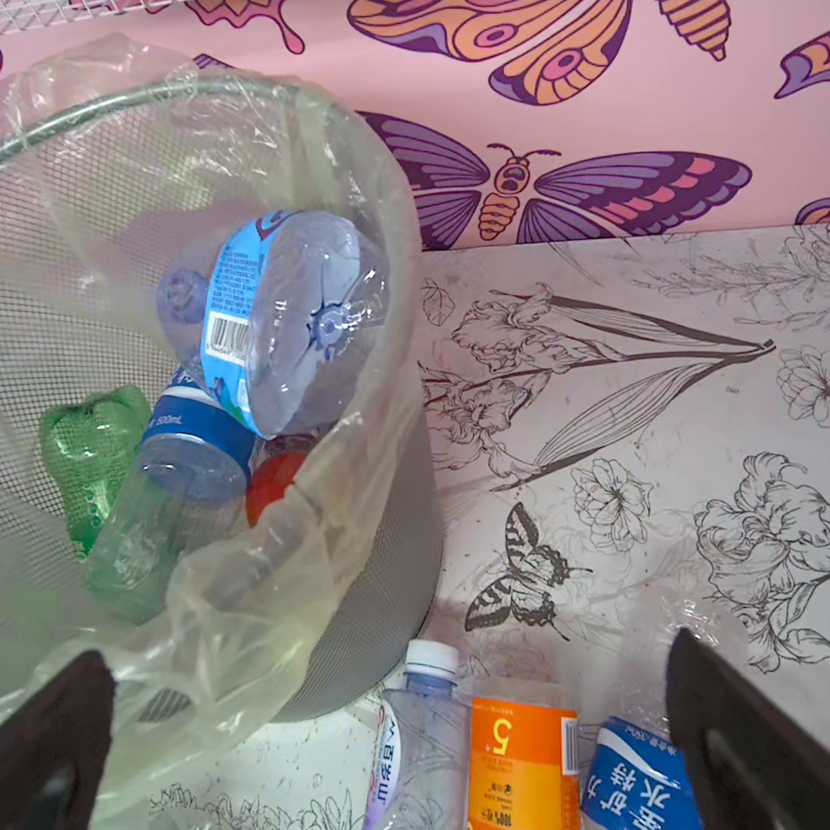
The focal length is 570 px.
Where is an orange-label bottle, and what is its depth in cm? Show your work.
Pixel: (524, 827)
Opposite edges: (469, 786), (578, 786)
Apparent span = 578 − 469 = 109 px
Actual span ≈ 5.5 cm
Distance from the camera = focal length × actual span / apparent span = 570 × 5.5 / 109 = 28.8 cm
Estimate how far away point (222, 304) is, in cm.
24.4
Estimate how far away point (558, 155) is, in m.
0.48
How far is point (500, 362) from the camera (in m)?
0.49
